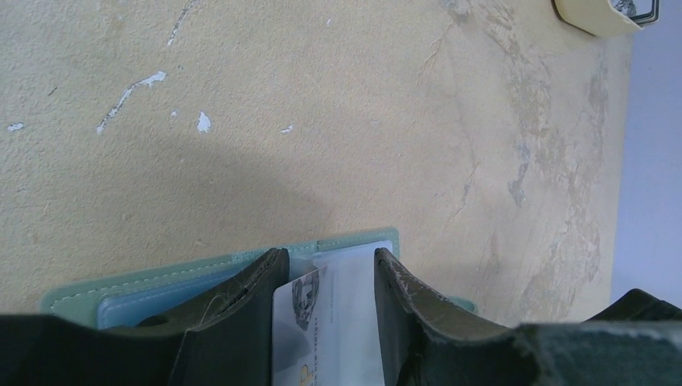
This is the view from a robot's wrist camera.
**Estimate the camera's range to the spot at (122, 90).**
It's 0.114 metres away.

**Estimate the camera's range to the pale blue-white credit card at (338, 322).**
It's 0.170 metres away.

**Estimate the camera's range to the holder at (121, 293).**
It's 0.116 metres away.

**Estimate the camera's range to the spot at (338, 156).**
It's 0.174 metres away.

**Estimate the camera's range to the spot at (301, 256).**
It's 0.162 metres away.

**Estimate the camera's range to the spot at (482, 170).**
It's 0.264 metres away.

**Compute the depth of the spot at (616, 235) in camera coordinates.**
0.533 metres from the camera.

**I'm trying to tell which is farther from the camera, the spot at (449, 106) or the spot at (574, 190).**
The spot at (574, 190) is further away.

